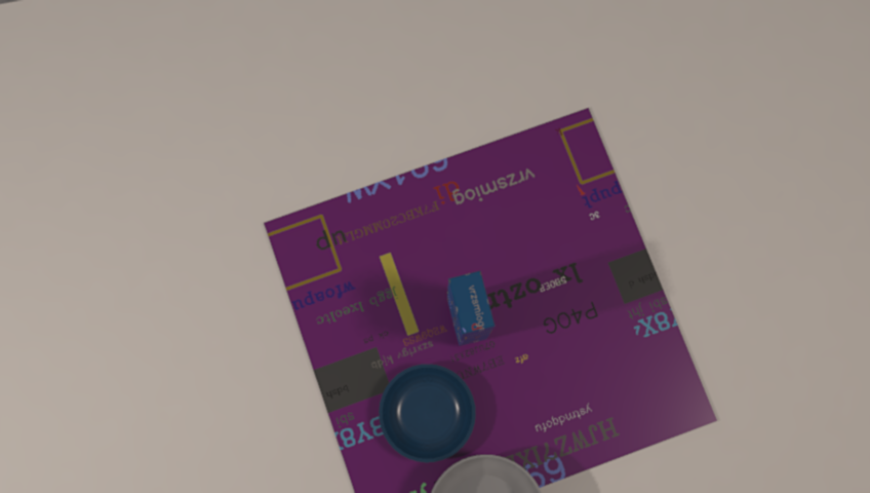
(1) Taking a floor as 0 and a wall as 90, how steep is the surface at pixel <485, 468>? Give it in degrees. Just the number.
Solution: 48
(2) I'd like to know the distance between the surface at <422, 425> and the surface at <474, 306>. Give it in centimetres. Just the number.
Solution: 15.5
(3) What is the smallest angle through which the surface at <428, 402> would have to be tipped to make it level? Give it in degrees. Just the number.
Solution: 0
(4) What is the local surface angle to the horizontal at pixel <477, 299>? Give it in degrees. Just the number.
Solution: 0
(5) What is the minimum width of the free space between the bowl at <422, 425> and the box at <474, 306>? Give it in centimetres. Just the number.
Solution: 2.2
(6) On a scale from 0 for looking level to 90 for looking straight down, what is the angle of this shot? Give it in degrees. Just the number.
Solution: 80
